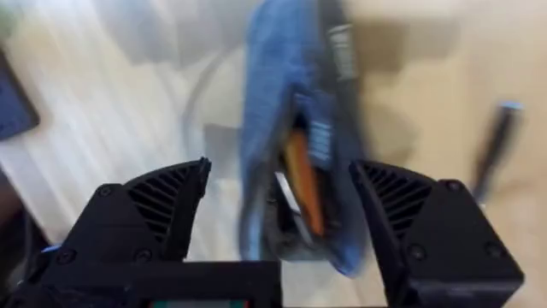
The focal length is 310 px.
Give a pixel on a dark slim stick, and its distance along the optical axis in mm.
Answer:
(491, 158), 285 mm

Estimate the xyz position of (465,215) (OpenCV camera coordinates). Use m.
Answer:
(0.076, 0.026, 0.125)

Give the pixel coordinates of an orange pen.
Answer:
[301,179]

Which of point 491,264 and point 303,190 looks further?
point 303,190

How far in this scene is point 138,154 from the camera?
31.1 cm

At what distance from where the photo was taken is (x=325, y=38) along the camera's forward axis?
211 mm

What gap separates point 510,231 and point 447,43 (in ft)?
0.656

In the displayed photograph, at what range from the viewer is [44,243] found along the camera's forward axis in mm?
358

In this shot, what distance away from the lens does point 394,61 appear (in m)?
0.263

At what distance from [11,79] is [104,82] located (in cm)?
8.8

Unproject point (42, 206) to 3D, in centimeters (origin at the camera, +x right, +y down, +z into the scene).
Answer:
(-25.7, 6.2, 34.1)

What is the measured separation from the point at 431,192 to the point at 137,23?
0.263m

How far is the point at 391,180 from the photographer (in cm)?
15.5

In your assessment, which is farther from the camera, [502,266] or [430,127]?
[430,127]

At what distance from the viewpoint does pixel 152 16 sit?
0.266 metres

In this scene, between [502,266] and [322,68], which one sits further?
[322,68]

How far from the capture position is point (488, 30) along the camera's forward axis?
0.248m

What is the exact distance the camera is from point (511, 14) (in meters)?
0.242

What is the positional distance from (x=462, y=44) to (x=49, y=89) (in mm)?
371
